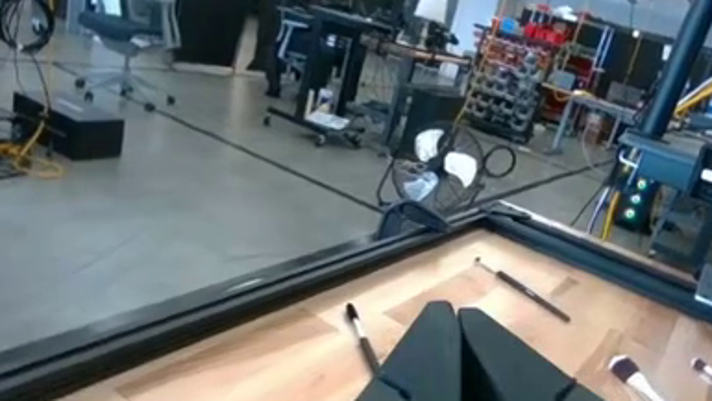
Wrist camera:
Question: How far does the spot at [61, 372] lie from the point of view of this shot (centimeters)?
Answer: 29.7 centimetres

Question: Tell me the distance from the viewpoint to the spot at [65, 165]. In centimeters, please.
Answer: 224.4 centimetres

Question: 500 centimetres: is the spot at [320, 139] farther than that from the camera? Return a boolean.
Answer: false

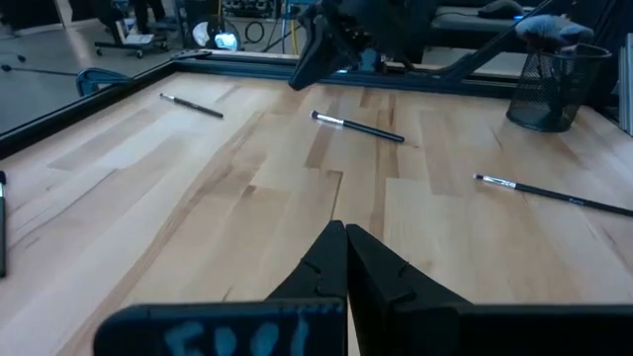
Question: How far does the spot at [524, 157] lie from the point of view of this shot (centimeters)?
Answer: 37.0 centimetres

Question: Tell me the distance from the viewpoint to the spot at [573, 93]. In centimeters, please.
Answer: 39.9 centimetres

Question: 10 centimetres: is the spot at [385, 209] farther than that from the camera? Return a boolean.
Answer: true

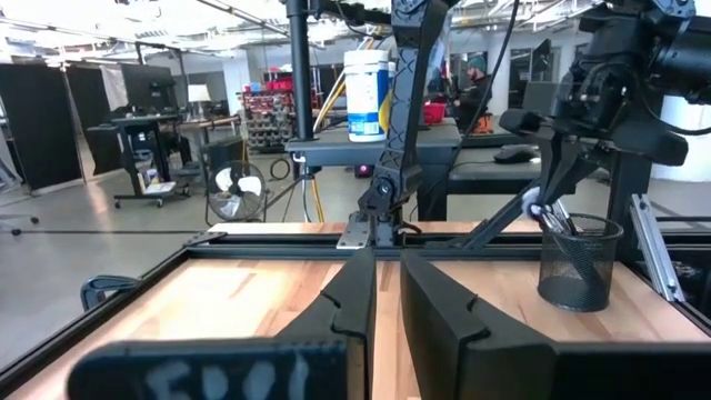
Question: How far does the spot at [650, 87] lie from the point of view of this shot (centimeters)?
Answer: 37.6 centimetres

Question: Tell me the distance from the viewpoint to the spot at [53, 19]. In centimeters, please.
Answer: 457.5 centimetres

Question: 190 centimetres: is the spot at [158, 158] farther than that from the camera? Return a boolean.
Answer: true

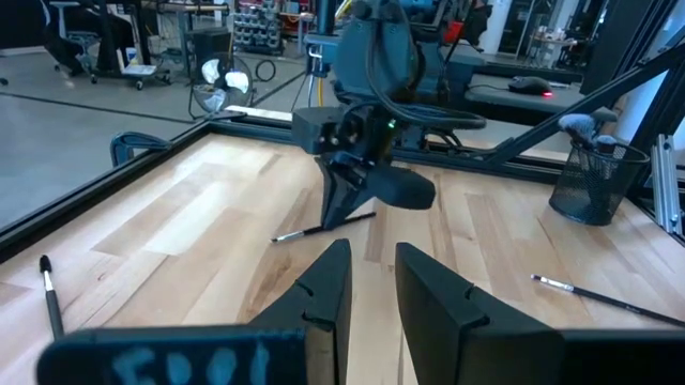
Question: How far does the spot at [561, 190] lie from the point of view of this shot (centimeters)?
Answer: 49.4 centimetres

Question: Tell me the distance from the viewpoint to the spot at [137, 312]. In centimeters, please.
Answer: 27.9 centimetres

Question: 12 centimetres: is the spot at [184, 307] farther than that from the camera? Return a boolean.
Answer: true

